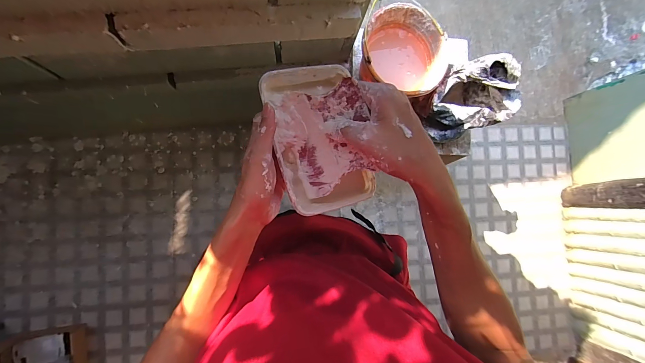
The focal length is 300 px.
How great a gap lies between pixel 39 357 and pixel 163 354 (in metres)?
1.462

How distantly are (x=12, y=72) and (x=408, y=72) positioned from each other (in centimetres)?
113.7

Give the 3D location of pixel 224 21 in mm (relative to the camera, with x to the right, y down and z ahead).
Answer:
(-209, -341, 629)

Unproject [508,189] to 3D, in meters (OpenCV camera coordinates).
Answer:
(1.006, 0.043, 1.601)

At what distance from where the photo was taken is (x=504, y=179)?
1.584 metres

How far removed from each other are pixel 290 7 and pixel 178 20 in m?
0.235

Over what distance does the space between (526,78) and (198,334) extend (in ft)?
6.261

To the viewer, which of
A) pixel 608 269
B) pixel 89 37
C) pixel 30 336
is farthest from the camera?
pixel 608 269

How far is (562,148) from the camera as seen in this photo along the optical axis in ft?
5.186

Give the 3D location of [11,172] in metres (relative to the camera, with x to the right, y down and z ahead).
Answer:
(-1.362, -0.039, 1.300)

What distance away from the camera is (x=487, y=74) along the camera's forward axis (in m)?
0.835

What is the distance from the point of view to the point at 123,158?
136.7 cm

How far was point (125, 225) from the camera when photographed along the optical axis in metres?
1.353

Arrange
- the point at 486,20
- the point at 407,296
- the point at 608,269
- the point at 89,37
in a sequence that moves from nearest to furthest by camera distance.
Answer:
the point at 407,296 < the point at 89,37 < the point at 608,269 < the point at 486,20

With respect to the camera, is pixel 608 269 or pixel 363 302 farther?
pixel 608 269

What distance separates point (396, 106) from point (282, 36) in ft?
1.665

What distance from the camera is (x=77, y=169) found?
4.416ft

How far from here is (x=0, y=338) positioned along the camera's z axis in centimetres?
128.1

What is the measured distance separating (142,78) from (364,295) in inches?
36.29

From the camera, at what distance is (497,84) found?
0.867m

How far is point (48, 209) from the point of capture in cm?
131.1

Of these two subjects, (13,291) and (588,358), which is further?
(588,358)
